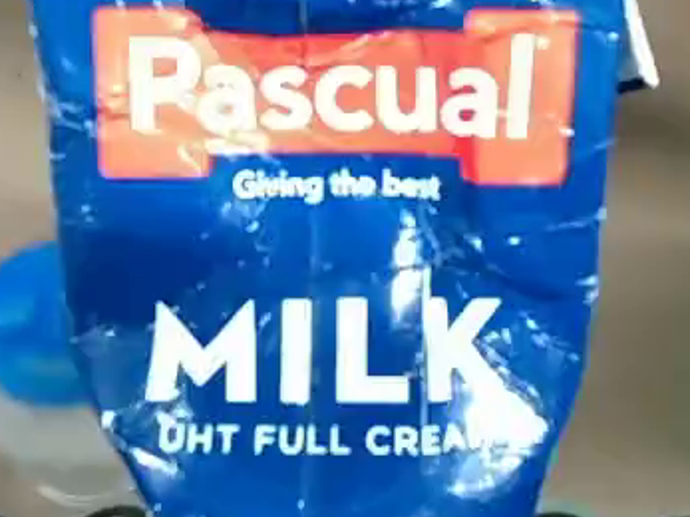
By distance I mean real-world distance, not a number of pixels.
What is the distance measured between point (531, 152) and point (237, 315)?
3.4 centimetres

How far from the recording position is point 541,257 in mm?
79

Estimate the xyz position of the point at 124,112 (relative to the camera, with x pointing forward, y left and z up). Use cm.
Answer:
(7.6, 2.1, 1.4)

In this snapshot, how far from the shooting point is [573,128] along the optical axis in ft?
0.246

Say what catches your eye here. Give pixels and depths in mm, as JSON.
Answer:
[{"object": "milk", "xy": [335, 173], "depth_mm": 77}]

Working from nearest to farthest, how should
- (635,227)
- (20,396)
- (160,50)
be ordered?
(160,50)
(20,396)
(635,227)

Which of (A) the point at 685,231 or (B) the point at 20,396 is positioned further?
(A) the point at 685,231

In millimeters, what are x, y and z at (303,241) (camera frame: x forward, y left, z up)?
(78, 4, 2)

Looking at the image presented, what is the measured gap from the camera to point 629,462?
59.1cm

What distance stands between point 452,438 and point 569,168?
0.032 meters

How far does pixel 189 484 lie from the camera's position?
8.7 centimetres

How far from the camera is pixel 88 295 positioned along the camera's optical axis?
0.265ft

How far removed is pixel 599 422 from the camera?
0.598 metres

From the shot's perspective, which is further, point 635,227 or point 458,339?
point 635,227

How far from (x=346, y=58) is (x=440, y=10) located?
0.40 inches

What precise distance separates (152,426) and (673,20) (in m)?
0.858

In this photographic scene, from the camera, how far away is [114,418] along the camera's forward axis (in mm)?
85

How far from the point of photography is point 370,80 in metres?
0.074
